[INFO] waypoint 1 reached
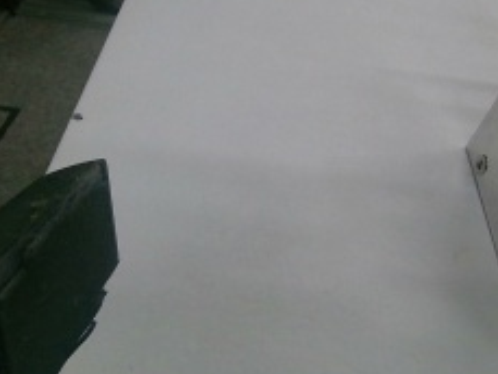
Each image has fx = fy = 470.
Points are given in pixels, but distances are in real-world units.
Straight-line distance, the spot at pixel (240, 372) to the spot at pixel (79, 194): 8.0 cm.
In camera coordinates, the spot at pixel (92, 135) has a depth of 18.7 cm.
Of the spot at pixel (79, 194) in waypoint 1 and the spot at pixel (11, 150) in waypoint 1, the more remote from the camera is the spot at pixel (11, 150) in waypoint 1.
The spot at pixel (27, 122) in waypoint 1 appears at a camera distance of 110.9 cm.
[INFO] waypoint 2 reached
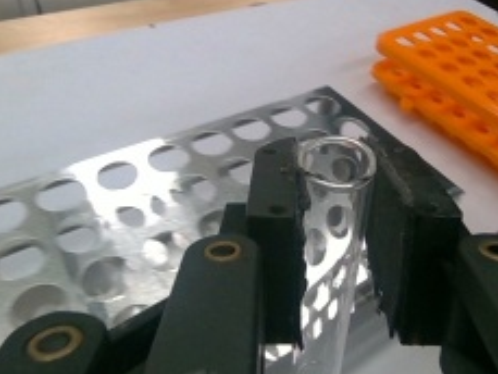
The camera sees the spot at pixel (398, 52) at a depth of 36.2 cm.
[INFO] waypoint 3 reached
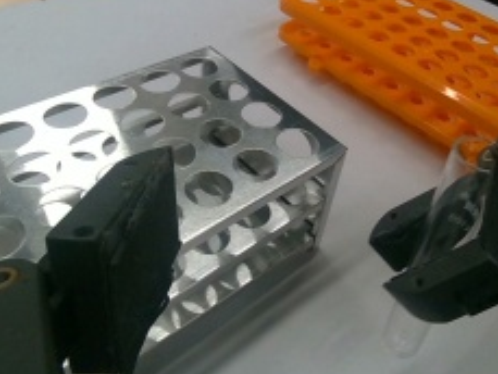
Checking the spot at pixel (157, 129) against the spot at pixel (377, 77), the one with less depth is the spot at pixel (157, 129).
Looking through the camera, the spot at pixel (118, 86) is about 22.1 cm away.
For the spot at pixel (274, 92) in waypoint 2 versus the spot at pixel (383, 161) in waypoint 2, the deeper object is the spot at pixel (274, 92) in waypoint 2.
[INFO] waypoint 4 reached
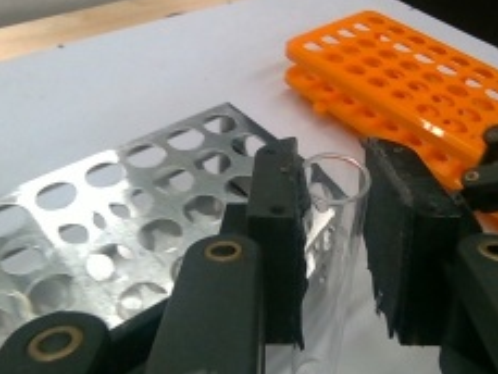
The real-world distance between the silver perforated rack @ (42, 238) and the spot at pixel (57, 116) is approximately 19.9 cm.
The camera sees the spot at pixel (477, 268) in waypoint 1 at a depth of 16.3 cm.
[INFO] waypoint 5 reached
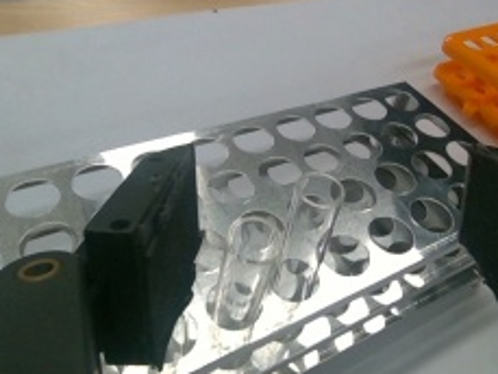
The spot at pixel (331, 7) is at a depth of 48.3 cm.
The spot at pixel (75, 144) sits 30.3 cm from the camera.
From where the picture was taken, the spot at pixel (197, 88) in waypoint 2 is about 38.3 cm away.
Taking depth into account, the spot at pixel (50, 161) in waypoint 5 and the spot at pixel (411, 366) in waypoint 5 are 23.1 cm apart.
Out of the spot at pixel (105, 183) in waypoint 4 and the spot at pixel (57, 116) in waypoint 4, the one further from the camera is the spot at pixel (57, 116) in waypoint 4.
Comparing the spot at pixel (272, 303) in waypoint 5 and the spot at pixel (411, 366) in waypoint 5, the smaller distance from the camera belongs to the spot at pixel (272, 303) in waypoint 5.
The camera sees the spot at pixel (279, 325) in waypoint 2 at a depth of 8.5 cm.
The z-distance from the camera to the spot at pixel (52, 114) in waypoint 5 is 32.2 cm.
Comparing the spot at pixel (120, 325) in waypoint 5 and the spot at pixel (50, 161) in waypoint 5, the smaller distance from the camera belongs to the spot at pixel (120, 325) in waypoint 5.
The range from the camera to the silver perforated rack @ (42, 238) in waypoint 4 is 19.6 cm.
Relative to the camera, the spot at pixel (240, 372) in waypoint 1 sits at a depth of 13.4 cm.
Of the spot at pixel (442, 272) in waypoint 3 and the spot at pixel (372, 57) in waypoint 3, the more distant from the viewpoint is the spot at pixel (372, 57) in waypoint 3.
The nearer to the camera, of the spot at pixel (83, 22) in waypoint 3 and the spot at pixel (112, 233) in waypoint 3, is the spot at pixel (112, 233) in waypoint 3.
